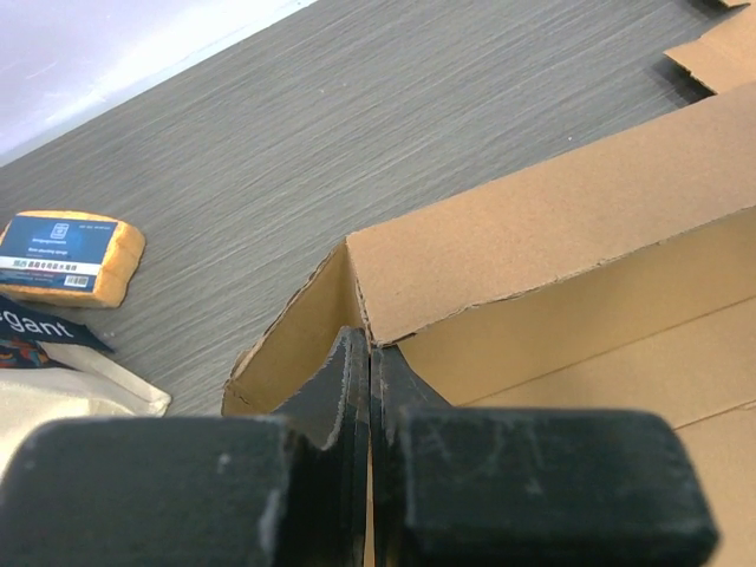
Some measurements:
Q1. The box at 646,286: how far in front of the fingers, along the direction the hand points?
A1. Around 8.0 cm to go.

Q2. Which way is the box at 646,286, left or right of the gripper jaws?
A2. Confirmed: right.

